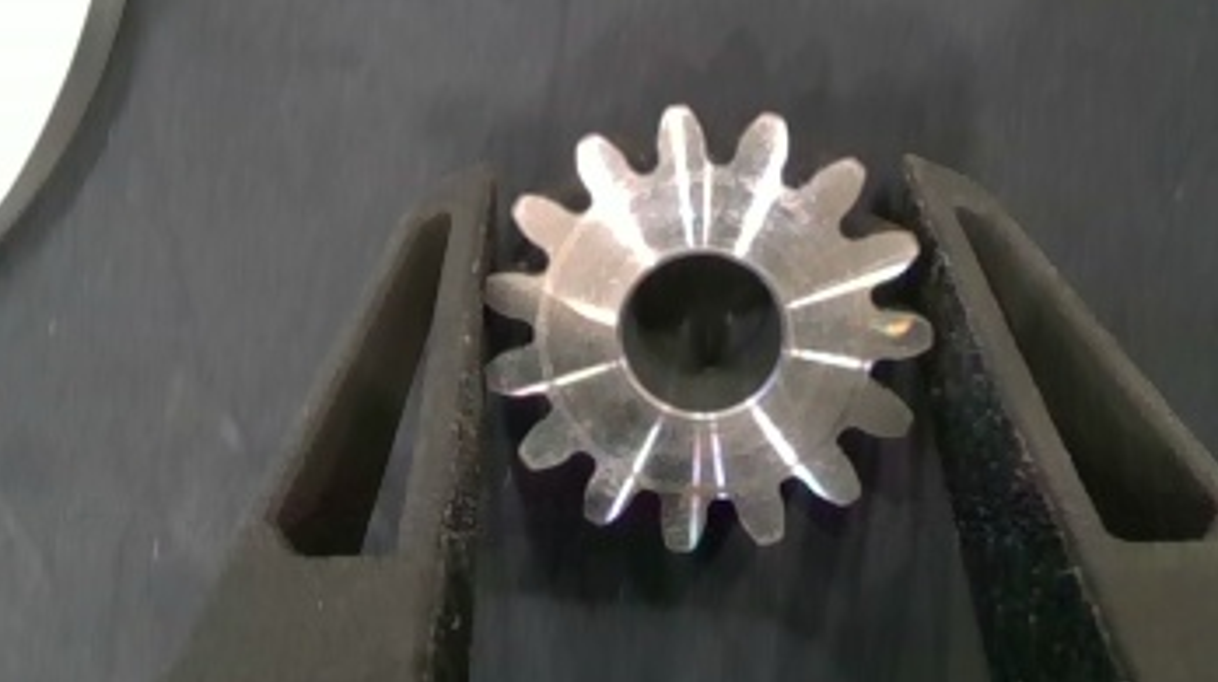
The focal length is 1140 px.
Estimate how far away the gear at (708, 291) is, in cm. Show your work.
True size ~ 3.4 cm
Edge pixels: (708, 152), (708, 508)
Size in pixels = 508 - 152 = 356 px
Depth = focal length * true size / size in pixels = 1140 * 3.4 / 356 = 10.9 cm
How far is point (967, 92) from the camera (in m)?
0.123
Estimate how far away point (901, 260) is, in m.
0.109
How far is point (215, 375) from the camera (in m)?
0.137
